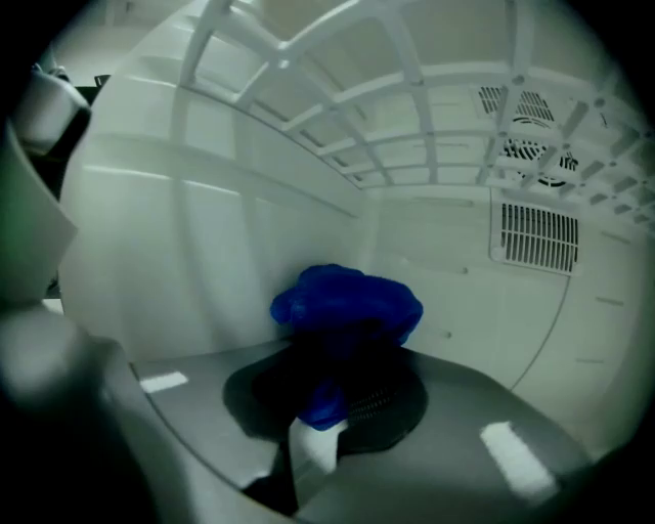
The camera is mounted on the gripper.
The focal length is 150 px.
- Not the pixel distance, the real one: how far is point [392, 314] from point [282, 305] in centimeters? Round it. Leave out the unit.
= 7
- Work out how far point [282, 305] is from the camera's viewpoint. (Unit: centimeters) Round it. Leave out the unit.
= 10
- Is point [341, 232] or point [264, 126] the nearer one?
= point [264, 126]
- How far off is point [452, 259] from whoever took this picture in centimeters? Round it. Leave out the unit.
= 12
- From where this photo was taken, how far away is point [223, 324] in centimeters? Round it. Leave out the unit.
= 6
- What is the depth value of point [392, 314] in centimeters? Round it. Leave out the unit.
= 9
